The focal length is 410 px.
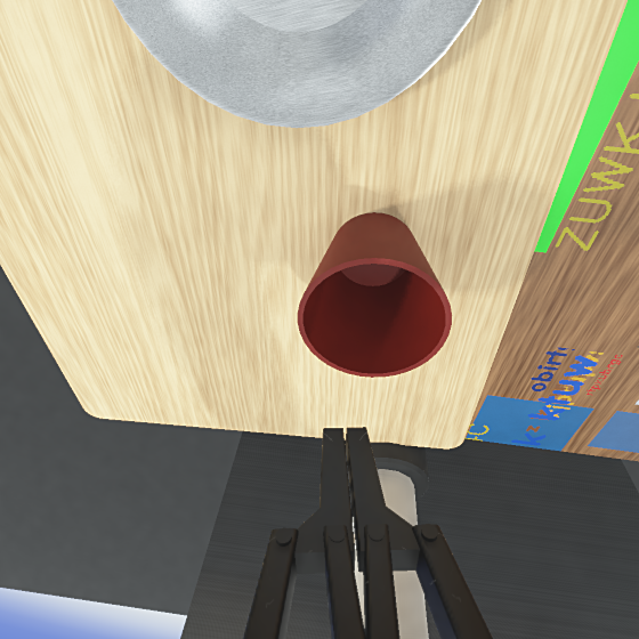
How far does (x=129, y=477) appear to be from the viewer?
87.99 inches

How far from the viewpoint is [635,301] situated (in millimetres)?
270

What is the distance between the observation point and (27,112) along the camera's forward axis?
234 millimetres

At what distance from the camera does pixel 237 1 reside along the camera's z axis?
0.189 m

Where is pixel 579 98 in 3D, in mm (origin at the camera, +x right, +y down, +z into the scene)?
(129, -110, 202)

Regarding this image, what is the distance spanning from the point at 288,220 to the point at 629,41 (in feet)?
0.621

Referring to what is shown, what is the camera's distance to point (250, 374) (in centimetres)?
35.5

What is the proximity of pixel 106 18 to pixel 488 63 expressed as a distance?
0.622ft

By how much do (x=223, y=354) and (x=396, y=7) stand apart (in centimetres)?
26.1

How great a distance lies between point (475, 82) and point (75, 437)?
7.723 feet

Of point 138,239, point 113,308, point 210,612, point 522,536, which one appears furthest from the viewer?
point 522,536

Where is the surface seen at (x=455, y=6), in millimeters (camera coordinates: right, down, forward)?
(57, -131, 169)

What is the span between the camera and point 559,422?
35.3 cm

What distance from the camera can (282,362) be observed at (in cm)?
34.1

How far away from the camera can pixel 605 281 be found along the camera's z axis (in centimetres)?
26.3

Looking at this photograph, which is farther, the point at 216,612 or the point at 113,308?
the point at 216,612

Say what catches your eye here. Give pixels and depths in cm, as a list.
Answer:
- cup (374, 301): 26.9 cm

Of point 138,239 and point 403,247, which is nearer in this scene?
point 403,247
